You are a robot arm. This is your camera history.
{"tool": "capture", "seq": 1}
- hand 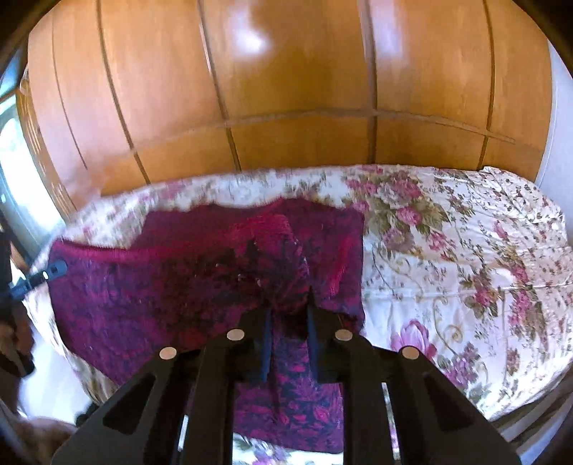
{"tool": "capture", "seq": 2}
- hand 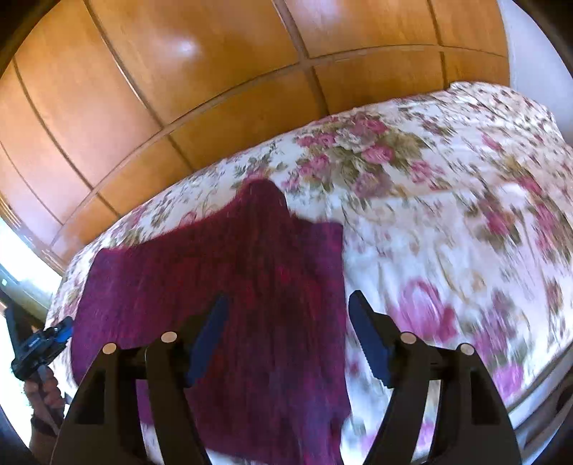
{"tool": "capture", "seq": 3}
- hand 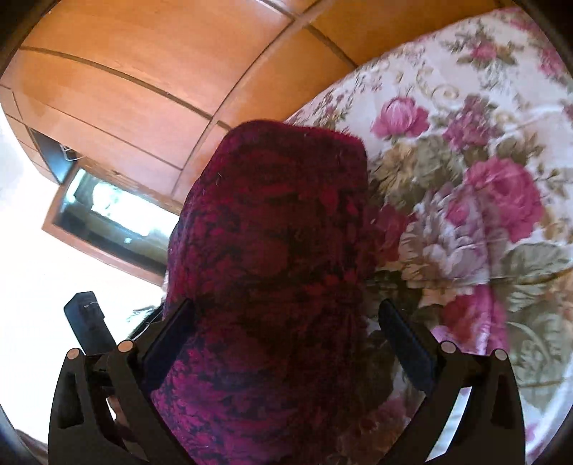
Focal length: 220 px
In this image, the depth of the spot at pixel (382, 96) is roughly 6.6 in.
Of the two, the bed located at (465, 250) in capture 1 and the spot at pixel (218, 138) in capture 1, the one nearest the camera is the bed located at (465, 250) in capture 1.
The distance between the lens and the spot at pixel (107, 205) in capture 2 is 23.7 in.
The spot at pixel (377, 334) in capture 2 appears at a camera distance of 3.0 in.
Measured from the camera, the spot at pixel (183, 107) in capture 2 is 16.6 in away.
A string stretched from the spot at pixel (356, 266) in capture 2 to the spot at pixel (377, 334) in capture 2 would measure 5.4 in.
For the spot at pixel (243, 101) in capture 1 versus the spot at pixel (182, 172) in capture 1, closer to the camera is the spot at pixel (243, 101) in capture 1.
